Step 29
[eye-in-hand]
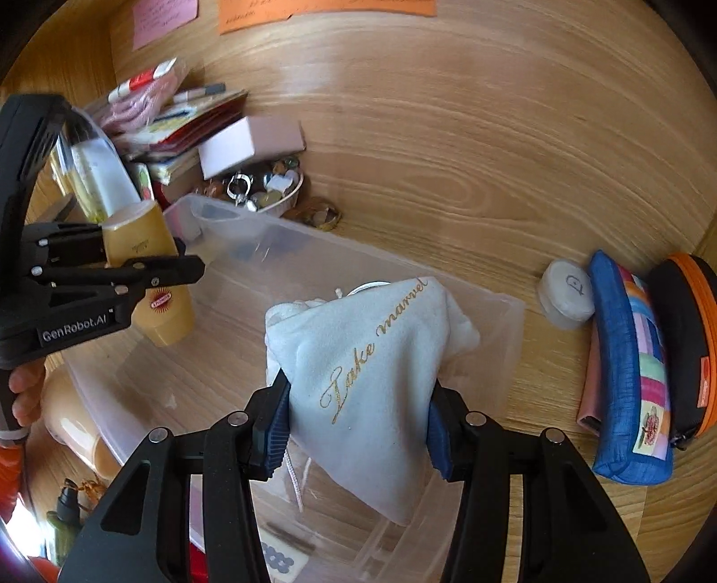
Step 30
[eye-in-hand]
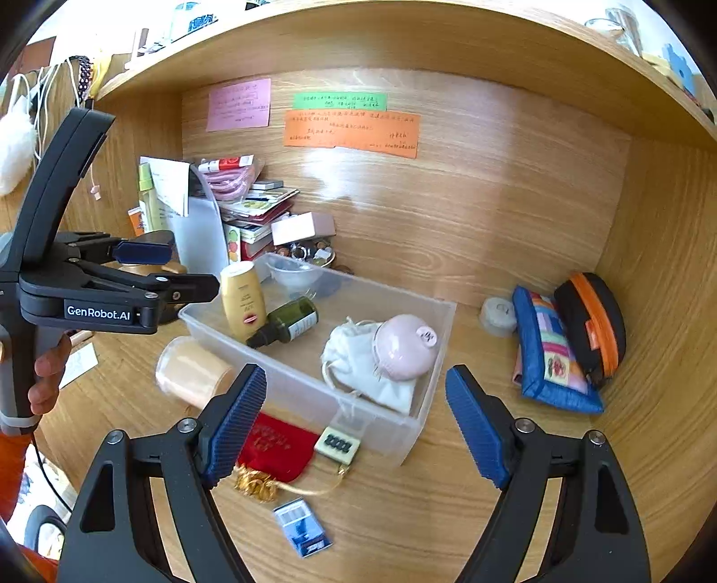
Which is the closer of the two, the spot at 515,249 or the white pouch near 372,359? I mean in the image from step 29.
I'd say the white pouch near 372,359.

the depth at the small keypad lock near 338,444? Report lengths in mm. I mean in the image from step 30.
Around 211 millimeters.

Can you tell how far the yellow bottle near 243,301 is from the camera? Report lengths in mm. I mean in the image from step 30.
About 272 millimeters from the camera.

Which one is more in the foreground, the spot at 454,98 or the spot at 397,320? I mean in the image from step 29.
Looks like the spot at 397,320.

